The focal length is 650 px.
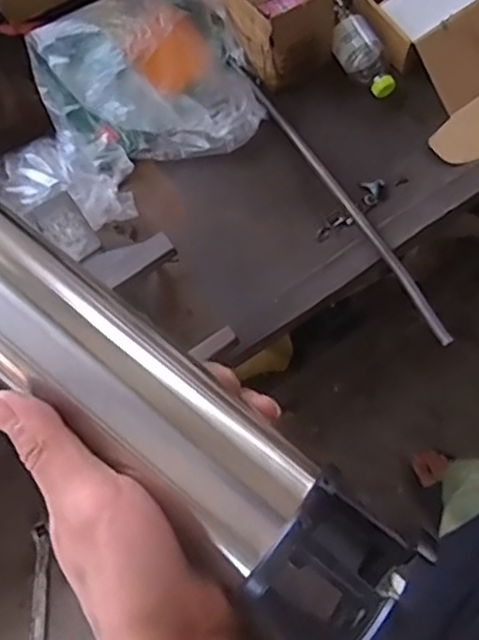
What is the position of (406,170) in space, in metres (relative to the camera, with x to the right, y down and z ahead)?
(0.232, -0.208, 0.874)

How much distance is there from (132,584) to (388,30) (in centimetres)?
81.2

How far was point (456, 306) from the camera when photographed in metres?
1.49

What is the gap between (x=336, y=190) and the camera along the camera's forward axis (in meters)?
0.84

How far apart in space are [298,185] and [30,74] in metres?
0.38

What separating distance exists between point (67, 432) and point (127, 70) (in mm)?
650

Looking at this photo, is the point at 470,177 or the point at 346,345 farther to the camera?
the point at 346,345

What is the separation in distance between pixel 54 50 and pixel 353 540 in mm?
728

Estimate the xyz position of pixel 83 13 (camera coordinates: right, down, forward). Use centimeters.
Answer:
(-19.1, -37.7, 78.6)

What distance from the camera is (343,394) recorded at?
1531 mm

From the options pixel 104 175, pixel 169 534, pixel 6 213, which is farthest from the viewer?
pixel 104 175

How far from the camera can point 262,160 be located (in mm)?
894

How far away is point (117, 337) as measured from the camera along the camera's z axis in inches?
11.80

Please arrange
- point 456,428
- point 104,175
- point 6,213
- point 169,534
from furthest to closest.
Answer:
1. point 456,428
2. point 104,175
3. point 6,213
4. point 169,534

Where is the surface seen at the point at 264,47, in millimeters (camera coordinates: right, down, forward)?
(32, -356, 819)

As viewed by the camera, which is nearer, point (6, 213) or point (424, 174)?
point (6, 213)

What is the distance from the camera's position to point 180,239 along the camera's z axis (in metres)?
0.85

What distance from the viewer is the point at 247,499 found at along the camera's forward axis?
0.922 feet

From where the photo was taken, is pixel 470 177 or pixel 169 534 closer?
pixel 169 534

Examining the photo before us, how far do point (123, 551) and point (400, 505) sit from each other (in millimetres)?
1299

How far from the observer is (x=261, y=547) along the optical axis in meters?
0.28

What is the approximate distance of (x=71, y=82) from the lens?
2.673 feet

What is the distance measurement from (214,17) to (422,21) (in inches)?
11.84
